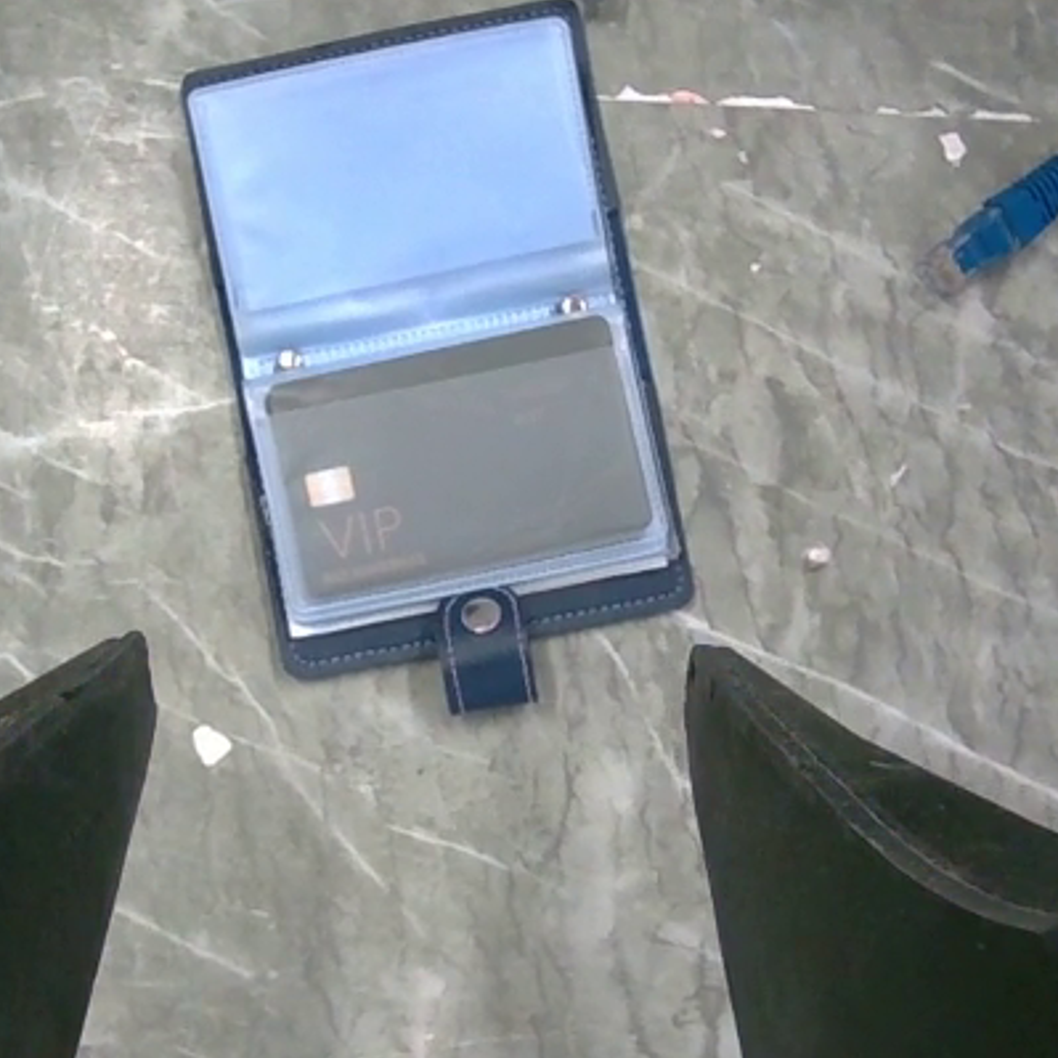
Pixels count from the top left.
camera range to the card holder @ column 399, row 149 (m): 0.280
the dark card span across (m): 0.054
the dark card tip-to-tip length (m): 0.088
the card holder @ column 399, row 149 span across (m): 0.100
the card holder @ column 399, row 149 longest visible dimension (m): 0.162
